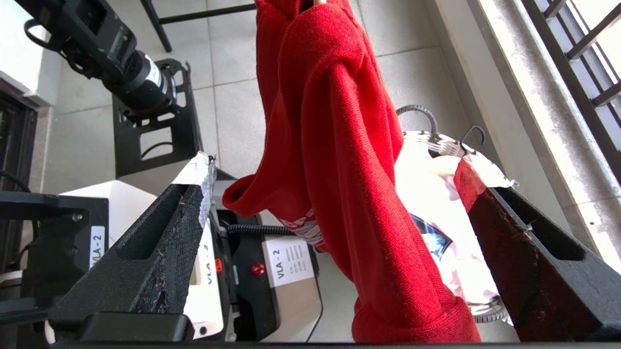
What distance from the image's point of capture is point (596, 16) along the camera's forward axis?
2.322 ft

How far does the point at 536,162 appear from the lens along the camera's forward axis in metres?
0.756

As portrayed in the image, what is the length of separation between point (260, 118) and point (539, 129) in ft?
2.682

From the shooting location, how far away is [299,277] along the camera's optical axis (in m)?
0.679

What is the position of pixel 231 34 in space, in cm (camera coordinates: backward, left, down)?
(-124.9, 32.8, -56.1)

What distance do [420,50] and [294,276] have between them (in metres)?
0.956

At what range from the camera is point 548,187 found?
0.731m

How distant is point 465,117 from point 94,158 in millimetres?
1288

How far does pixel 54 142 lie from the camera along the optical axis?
1.117 meters

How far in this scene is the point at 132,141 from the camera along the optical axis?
1.872 feet

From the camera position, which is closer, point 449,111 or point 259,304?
point 259,304

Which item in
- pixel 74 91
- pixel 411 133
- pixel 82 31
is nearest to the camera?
pixel 82 31

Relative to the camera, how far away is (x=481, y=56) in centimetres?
90.4

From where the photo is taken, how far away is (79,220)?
0.274 m

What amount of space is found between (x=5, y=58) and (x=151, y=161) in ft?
2.962

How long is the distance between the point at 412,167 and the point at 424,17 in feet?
2.804

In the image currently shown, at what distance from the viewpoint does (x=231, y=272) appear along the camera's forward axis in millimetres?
565

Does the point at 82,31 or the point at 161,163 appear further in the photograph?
the point at 161,163

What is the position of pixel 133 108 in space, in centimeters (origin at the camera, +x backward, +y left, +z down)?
(-54.9, 31.8, -11.7)

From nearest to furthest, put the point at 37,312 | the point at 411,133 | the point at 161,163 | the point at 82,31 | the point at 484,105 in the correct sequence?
the point at 37,312, the point at 82,31, the point at 161,163, the point at 411,133, the point at 484,105

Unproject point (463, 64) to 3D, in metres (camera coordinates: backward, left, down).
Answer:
(-1.014, -0.486, -0.357)

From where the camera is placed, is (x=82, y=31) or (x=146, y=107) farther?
(x=146, y=107)

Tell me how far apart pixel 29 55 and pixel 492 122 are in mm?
1554
